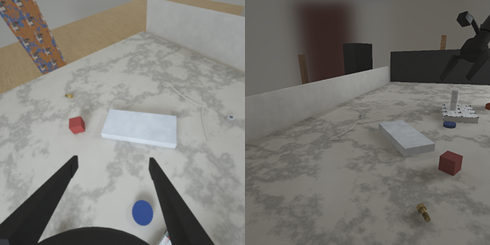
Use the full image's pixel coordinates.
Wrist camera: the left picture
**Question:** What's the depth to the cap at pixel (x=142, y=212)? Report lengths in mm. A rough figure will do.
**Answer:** 276 millimeters

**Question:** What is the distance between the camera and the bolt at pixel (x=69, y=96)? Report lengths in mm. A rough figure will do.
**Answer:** 513 millimeters

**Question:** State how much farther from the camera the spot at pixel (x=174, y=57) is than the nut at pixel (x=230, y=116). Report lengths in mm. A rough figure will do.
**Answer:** 218 millimeters

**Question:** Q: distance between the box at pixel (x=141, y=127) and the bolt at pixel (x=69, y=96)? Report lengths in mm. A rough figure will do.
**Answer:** 324 millimeters

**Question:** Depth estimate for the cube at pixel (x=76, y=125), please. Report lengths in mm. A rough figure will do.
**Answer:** 396 millimeters

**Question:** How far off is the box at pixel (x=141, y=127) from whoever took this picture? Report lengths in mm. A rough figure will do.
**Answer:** 381 millimeters

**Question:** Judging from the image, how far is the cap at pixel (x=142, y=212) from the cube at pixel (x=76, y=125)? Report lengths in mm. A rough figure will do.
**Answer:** 289 millimeters

